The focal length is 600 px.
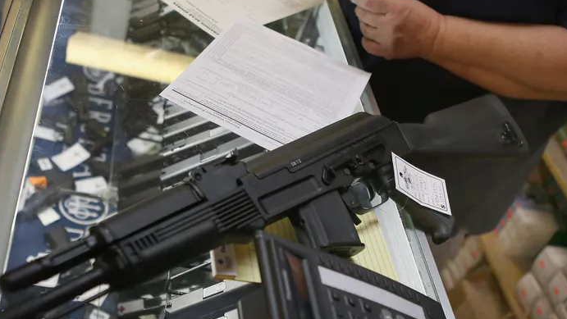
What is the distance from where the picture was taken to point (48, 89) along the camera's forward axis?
0.75 meters

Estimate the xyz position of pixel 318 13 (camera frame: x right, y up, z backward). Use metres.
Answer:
(0.06, 0.27, -1.12)

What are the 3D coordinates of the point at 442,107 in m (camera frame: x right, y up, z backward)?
(0.28, 0.09, -1.12)

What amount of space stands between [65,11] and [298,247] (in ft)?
1.87

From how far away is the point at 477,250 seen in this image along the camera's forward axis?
71.5 inches

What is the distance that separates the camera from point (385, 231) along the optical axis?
76cm

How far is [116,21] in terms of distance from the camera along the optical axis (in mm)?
948

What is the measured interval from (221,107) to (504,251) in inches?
47.7

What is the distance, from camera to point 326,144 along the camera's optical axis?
28.5 inches

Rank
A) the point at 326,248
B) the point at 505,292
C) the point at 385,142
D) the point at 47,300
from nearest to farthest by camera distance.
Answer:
the point at 47,300, the point at 326,248, the point at 385,142, the point at 505,292

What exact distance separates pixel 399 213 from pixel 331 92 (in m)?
0.23

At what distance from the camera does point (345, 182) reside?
0.71 meters

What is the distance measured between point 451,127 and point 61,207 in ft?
1.74

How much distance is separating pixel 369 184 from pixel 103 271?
37cm

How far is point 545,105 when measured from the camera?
1095 mm

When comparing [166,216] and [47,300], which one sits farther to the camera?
[166,216]

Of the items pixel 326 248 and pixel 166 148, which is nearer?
pixel 326 248

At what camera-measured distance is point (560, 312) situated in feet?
5.01

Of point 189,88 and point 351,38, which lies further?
point 351,38

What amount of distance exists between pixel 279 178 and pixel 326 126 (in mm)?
133

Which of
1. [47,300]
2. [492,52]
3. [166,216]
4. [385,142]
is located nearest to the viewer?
[47,300]

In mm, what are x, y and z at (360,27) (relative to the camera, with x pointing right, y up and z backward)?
(122, 212, -996)

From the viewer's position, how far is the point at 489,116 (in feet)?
2.91
